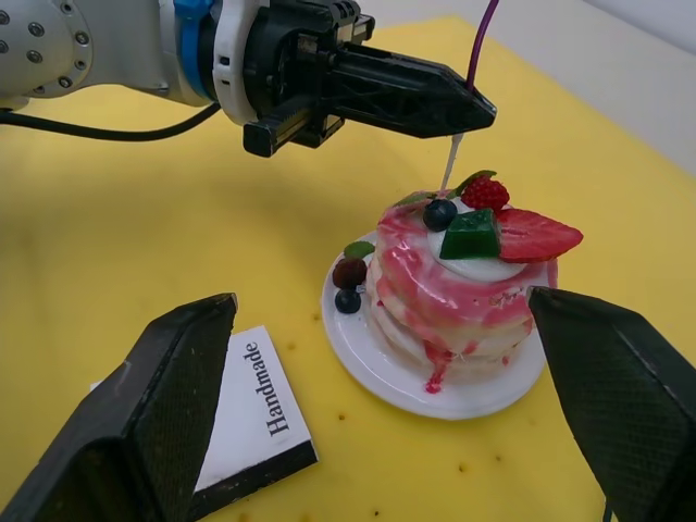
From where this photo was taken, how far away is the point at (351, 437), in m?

0.199

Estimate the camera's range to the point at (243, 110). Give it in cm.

19.1

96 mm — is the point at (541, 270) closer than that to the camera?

No.

